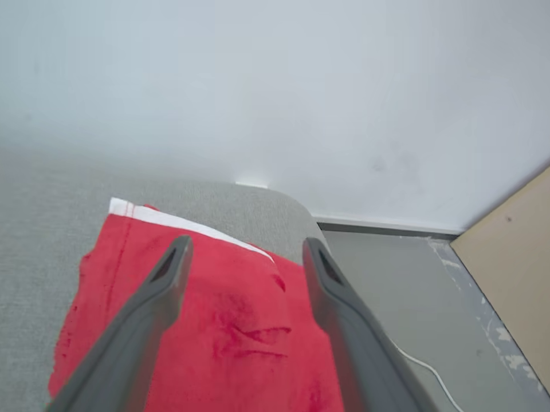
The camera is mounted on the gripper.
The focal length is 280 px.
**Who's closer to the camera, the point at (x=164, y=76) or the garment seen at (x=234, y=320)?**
the garment seen at (x=234, y=320)

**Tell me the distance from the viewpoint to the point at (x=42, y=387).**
17.6 cm

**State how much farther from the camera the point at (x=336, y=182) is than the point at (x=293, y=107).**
19.5 cm

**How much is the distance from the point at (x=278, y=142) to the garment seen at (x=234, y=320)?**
44.4 cm

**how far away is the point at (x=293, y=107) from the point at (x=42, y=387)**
51.7 cm

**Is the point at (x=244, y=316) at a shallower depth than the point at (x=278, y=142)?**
yep

